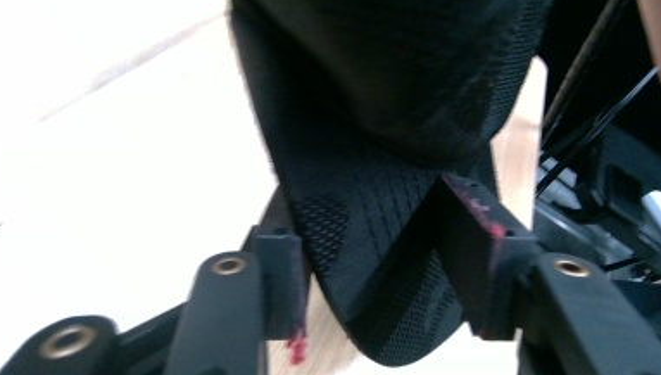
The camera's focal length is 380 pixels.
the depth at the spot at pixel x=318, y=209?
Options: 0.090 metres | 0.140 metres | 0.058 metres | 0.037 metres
0.090 metres
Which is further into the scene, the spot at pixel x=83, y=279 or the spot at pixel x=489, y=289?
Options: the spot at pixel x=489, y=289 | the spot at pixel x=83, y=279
the spot at pixel x=83, y=279
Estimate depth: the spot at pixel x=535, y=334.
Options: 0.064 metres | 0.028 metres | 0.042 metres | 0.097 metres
0.064 metres
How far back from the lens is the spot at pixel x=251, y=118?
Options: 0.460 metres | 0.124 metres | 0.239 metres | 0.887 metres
0.239 metres
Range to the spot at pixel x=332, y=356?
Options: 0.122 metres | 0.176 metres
0.176 metres
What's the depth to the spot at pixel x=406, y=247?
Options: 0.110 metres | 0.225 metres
0.110 metres
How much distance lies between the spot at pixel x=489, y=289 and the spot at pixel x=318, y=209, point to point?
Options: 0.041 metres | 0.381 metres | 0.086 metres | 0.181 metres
0.041 metres
